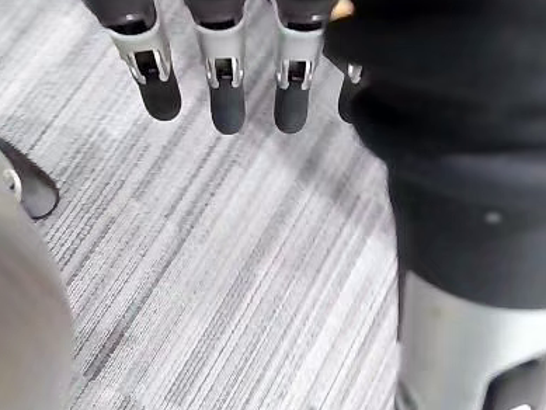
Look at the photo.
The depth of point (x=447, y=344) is 8cm.
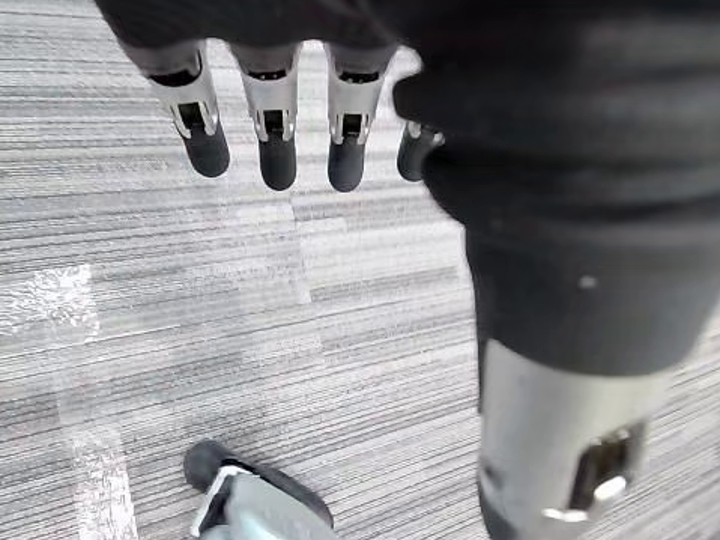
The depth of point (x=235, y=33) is 8cm.
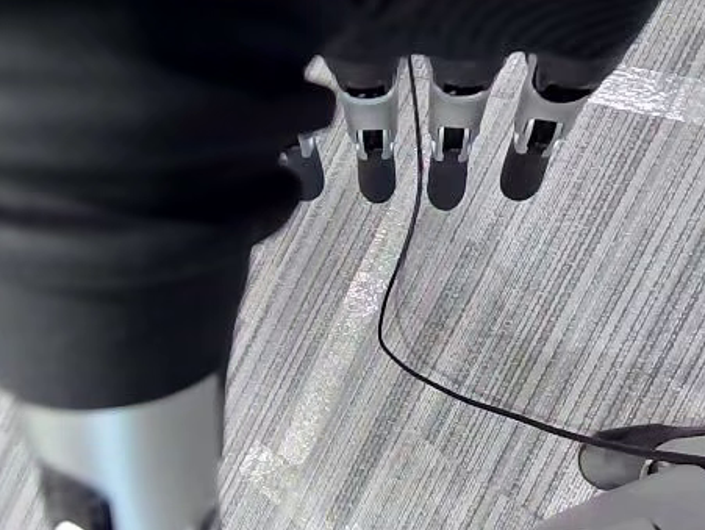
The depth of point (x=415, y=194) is 63cm.
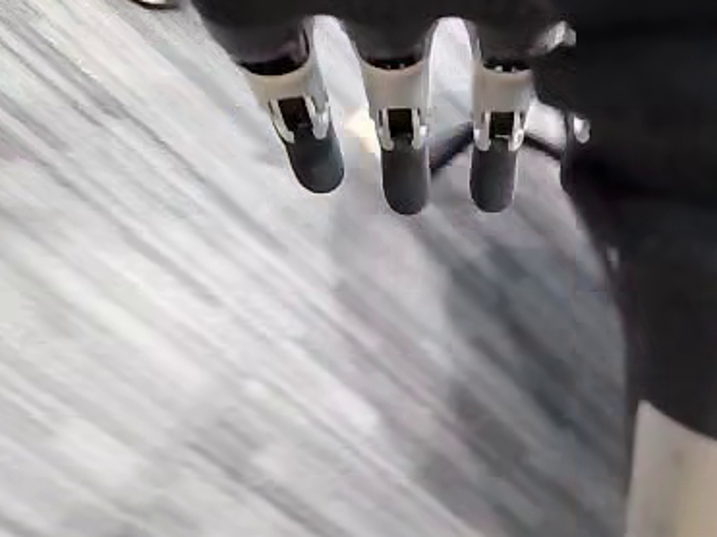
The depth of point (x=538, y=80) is 6cm.
